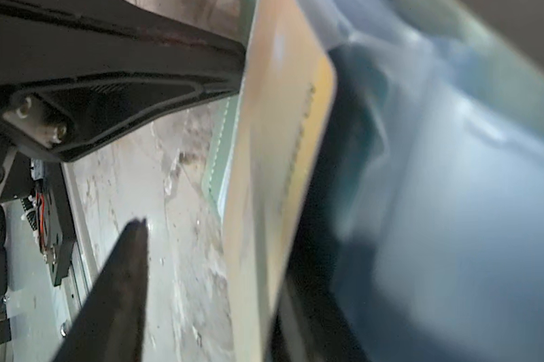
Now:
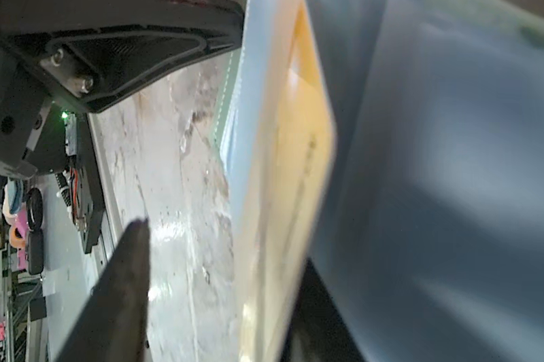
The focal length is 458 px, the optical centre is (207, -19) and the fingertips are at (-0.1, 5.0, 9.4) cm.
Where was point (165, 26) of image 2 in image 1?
[155, 73]
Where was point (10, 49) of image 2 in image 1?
out of view
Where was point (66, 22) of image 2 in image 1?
[35, 70]
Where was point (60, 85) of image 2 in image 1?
[26, 136]
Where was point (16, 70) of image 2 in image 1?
out of view
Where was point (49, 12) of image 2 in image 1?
[14, 59]
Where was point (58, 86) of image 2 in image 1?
[24, 137]
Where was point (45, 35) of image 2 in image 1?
[9, 87]
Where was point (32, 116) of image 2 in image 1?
out of view
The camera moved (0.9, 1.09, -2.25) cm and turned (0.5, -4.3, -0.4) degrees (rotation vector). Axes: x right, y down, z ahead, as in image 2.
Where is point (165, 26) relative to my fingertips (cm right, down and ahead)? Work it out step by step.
Same point in image 1: (155, 73)
Lens distortion: small
Corrected for the turn = (155, 73) rotated by (-0.5, 4.3, 0.4) degrees = (189, 76)
Shift in y = 76 - 26 = 50 px
Pixels from centre = 76 - (-19) = 95 px
Depth = (focal length · move down - pixels from centre · move ahead) / shift = (458 · 1.09 - 95 · (-2.25)) / 50 = (499.22 - (-213.75)) / 50 = 712.97 / 50 = 14.3 cm
Right of the camera = (x - centre x) · depth / focal length = (165 - 207) · 14.3 / 458 = -1.3 cm
Down from the camera = (y - centre y) · depth / focal length = (26 - (-19)) · 14.3 / 458 = 1.4 cm
Offset = (right, down, depth) - fingertips = (-1.3, 1.4, 14.3) - (-0.1, 5.0, 9.4) = (-1.2, -3.6, 4.9) cm
Would the fingertips close on that exact spot? no
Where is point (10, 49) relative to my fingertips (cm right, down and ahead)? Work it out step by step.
Same point in image 1: out of view, so can't triangulate
Depth by eye ≈ 15.1 cm
Right of the camera = (x - centre x) · depth / focal length = (10 - 207) · 15.1 / 458 = -6.5 cm
Down from the camera = (y - centre y) · depth / focal length = (49 - (-19)) · 15.1 / 458 = 2.2 cm
Offset = (right, down, depth) - fingertips = (-6.5, 2.2, 15.1) - (-0.1, 5.0, 9.4) = (-6.4, -2.8, 5.7) cm
Would the fingertips close on that exact spot? no
